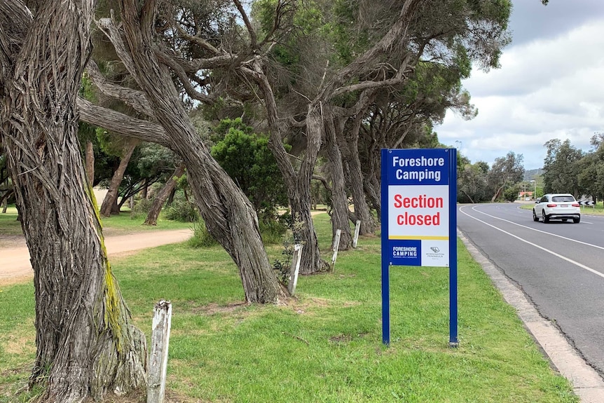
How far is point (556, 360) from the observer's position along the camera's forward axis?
4992 mm

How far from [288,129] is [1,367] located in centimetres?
1141

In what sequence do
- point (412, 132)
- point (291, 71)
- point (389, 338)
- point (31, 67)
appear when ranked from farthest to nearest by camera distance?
point (412, 132) → point (291, 71) → point (389, 338) → point (31, 67)

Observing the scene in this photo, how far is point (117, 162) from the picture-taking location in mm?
38219

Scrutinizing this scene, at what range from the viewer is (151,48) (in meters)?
5.92

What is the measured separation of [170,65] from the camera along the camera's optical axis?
8336 millimetres

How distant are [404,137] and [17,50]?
26346 millimetres

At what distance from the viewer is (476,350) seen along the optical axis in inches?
205

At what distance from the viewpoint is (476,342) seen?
5.47 meters

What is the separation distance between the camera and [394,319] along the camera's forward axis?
21.0 ft

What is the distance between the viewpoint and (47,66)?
11.4ft

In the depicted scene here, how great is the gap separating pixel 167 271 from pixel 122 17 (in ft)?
22.4

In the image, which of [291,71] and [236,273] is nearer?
[236,273]

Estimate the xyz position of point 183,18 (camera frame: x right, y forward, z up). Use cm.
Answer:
(-253, 1038, 392)

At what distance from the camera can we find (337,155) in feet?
52.3

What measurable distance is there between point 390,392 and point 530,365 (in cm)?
165

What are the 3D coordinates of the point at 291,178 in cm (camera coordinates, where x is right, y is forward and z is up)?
(-23, 1033, 49)

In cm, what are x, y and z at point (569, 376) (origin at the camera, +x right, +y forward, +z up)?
(251, 454, -164)

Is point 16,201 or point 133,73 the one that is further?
point 133,73

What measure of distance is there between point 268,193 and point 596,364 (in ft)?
42.1

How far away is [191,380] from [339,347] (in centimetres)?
166

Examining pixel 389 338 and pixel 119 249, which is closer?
pixel 389 338

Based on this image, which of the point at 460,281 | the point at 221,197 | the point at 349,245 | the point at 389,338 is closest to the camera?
the point at 389,338
